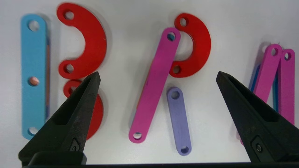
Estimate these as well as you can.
Along the camera's viewing axis, point <146, 32> is 160 millimetres out.
From where the picture was taken, the pink bar near <155, 84> is about 162 millimetres away.
Comparing the red curve near <199, 46> with point <199, 150>, the nearer to the camera is the red curve near <199, 46>.
In camera coordinates, the lilac bar near <179, 121> has a depth of 176 millimetres.
Point <128, 55> is at a depth of 161 millimetres.
